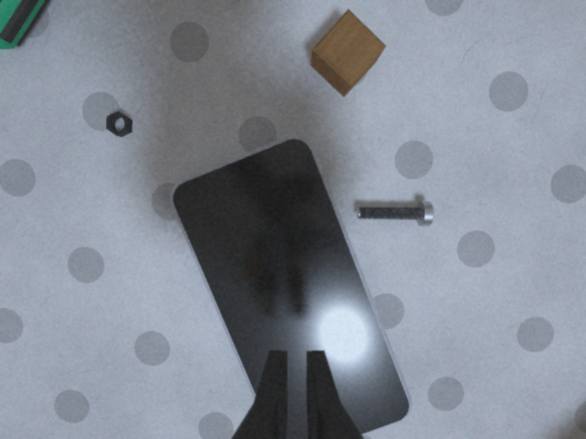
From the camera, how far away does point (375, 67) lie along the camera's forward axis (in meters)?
0.155

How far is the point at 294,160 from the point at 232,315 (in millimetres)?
77

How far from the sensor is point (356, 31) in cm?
13.4

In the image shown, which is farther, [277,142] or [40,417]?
[40,417]

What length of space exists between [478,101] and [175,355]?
189 mm

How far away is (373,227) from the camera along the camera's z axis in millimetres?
162

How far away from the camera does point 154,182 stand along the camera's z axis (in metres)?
0.161

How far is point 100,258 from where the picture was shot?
165 millimetres

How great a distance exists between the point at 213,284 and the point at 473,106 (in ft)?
0.478

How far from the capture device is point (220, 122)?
15.8cm

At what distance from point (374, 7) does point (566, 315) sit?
0.172 metres

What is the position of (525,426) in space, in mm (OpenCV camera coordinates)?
(116, 104, 170)

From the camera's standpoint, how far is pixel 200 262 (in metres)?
0.156

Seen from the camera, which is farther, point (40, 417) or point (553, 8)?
point (40, 417)

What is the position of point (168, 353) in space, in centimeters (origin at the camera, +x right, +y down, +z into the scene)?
(-6.2, 6.7, 16.9)

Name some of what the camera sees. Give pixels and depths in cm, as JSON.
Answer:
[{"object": "bolt", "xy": [400, 212], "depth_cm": 15.3}, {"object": "phone", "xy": [290, 279], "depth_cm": 15.6}, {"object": "cube", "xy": [346, 53], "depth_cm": 13.4}, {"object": "nut", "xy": [113, 121], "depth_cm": 15.6}]

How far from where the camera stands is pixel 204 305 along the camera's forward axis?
0.166 metres
